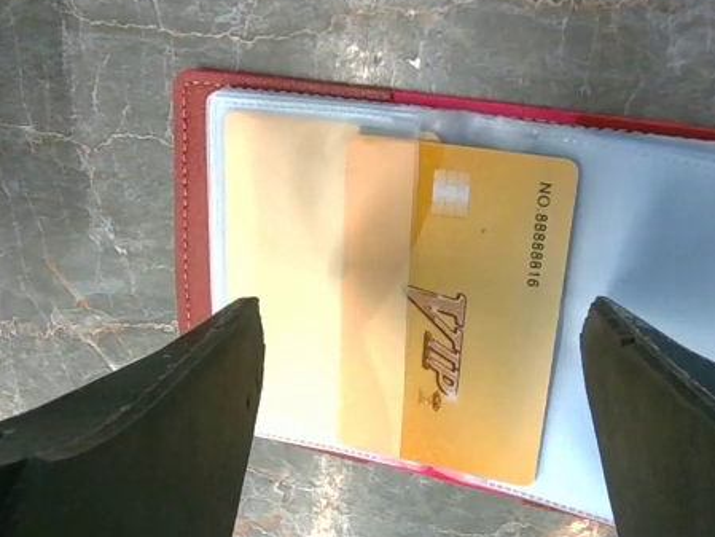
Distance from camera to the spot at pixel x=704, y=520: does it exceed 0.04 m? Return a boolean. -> true
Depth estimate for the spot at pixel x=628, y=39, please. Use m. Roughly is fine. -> About 0.14 m from the camera.
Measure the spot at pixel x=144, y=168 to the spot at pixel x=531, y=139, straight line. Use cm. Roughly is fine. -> Around 11 cm.
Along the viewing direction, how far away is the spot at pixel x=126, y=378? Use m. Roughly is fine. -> Looks like 0.10 m.
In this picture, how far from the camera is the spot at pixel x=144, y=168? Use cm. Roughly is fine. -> It's 20 cm away.
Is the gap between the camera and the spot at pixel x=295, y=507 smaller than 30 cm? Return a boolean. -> true
